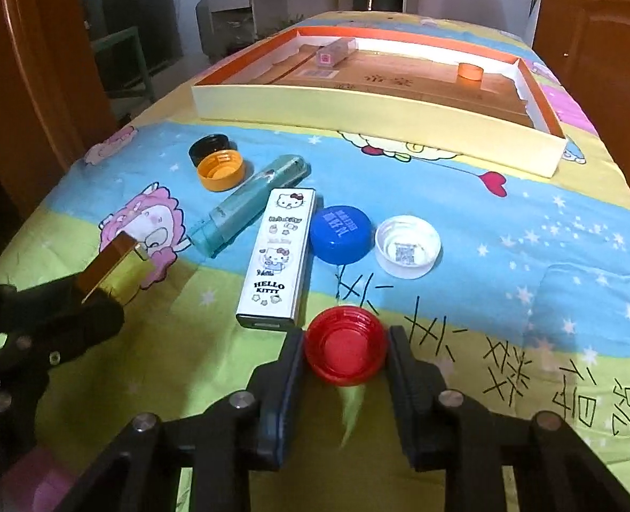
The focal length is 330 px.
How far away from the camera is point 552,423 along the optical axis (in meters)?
0.058

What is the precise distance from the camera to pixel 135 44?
1113mm

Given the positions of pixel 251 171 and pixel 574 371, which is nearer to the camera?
pixel 574 371

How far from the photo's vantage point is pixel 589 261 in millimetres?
140

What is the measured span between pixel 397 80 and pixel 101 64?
2661 millimetres

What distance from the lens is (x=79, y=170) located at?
0.242 meters

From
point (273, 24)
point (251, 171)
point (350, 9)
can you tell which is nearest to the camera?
point (251, 171)

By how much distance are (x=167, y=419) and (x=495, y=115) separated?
0.316 meters

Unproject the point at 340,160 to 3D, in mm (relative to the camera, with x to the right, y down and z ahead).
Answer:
(16, -62, 207)

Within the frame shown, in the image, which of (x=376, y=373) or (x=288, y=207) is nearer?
(x=376, y=373)

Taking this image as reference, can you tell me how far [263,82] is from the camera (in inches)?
11.98

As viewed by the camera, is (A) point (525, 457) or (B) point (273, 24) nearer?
(A) point (525, 457)

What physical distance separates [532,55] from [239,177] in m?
0.591

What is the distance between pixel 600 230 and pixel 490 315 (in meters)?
0.120

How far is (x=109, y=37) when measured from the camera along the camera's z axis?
1024 mm

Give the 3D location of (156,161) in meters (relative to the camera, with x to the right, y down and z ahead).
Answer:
(-0.127, -0.074, 0.230)

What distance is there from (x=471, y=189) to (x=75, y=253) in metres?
0.260

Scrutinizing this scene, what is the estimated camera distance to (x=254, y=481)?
0.097 metres

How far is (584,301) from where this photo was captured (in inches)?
4.94

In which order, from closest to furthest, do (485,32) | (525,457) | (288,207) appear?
(525,457), (288,207), (485,32)

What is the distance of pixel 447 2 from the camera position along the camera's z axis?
1.366 metres

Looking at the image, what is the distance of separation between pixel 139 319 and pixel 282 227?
86 millimetres

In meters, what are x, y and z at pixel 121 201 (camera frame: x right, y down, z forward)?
(-0.140, -0.038, 0.204)
